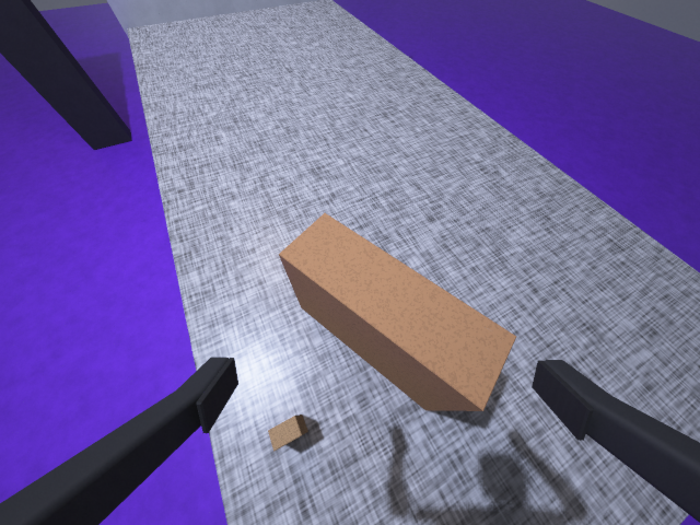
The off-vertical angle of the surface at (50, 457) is 90°.
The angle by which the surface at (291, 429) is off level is 1°.
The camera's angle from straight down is 30°.
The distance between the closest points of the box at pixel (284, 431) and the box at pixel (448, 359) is 95mm.
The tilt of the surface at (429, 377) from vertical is 0°.
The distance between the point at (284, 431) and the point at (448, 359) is 176mm.
